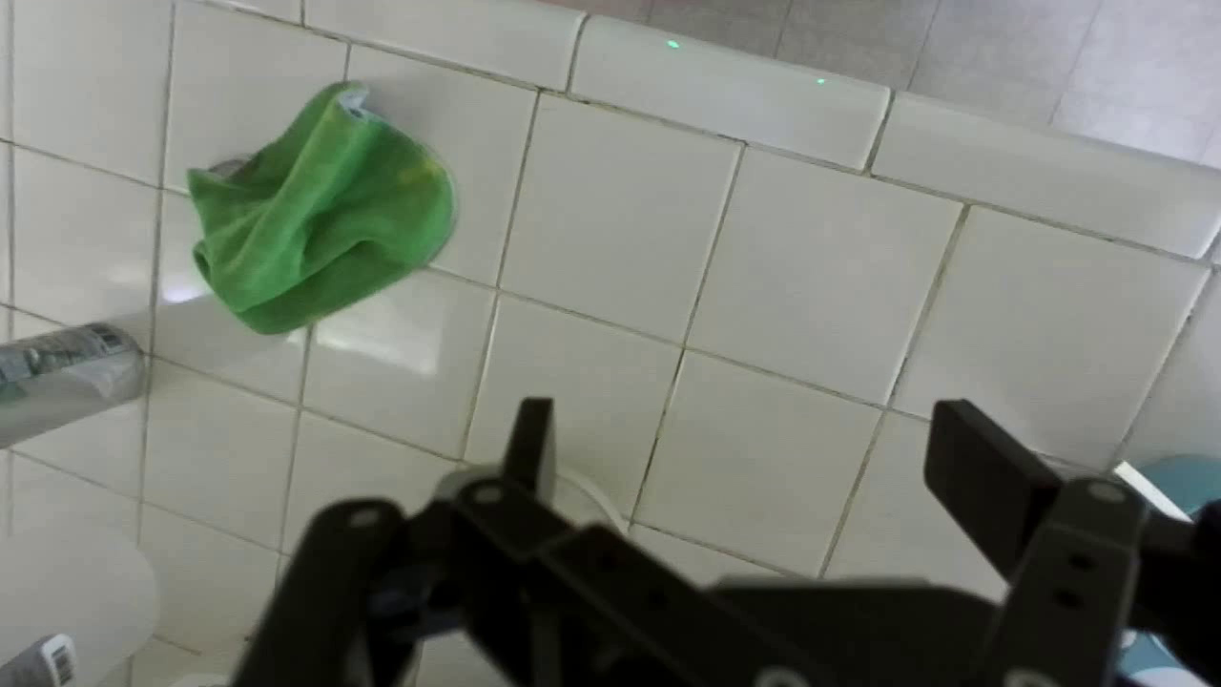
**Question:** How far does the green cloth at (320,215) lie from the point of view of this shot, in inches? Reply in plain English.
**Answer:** About 15.7 inches from the camera.

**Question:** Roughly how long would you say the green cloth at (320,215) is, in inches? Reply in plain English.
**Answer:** About 5.7 inches.

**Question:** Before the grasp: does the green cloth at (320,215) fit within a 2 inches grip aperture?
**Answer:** No

